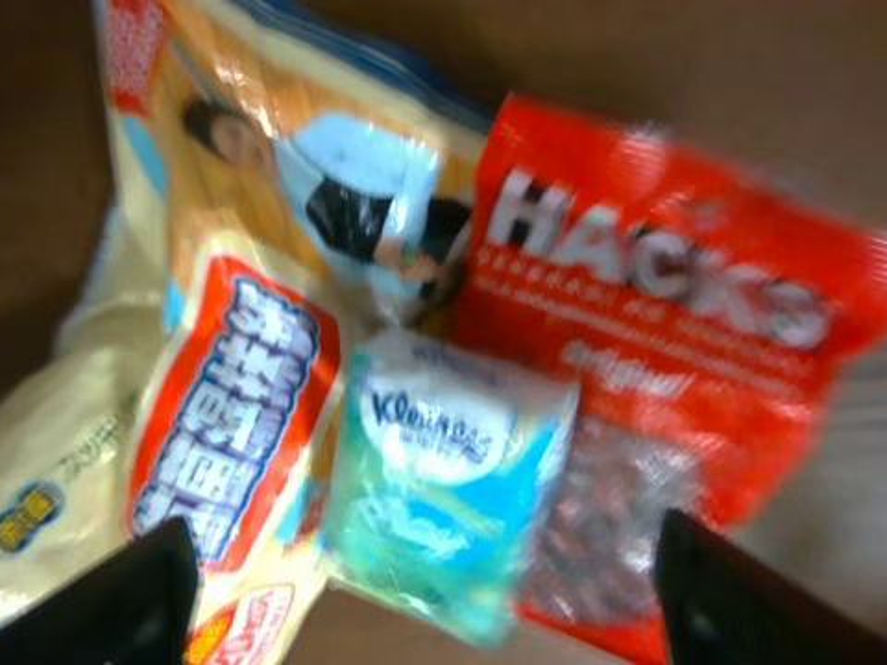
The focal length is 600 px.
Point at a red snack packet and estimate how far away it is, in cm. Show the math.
Location: (664, 285)
Endpoints: (634, 433), (735, 173)
Size in pixels = sqrt((735 - 634)**2 + (433 - 173)**2) = 279 px
Physical size ~ 6.9 cm
Distance from the camera = focal length * physical size / size in pixels = 600 * 6.9 / 279 = 14.8 cm
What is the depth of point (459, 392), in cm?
13.9
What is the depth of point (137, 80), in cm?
14.7
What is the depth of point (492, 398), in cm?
13.8
